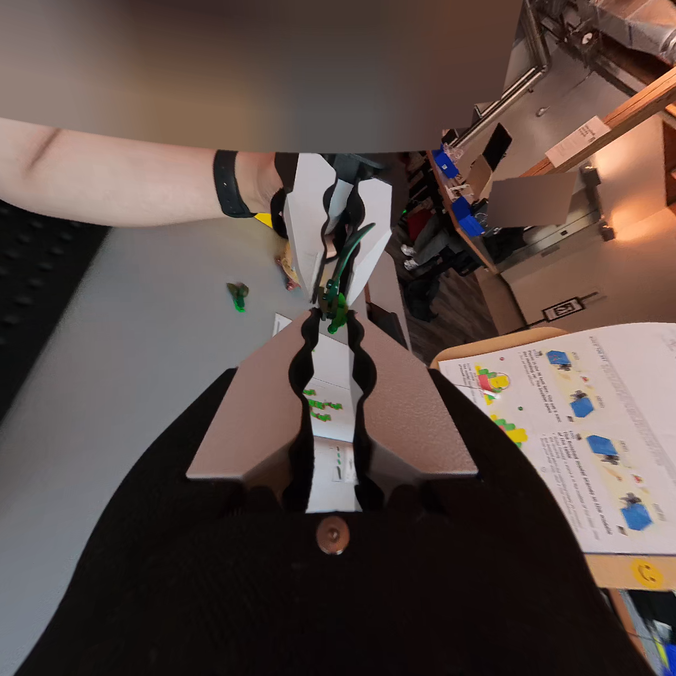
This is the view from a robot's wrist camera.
closer one (the long thin leaf seen at (358, 236), the black wristband seen at (228, 185))	long thin leaf
closer one (the white booklet page seen at (329, 365), the spot at (62, 367))	spot at (62, 367)
closer one (the spot at (339, 537), the spot at (589, 98))	spot at (339, 537)
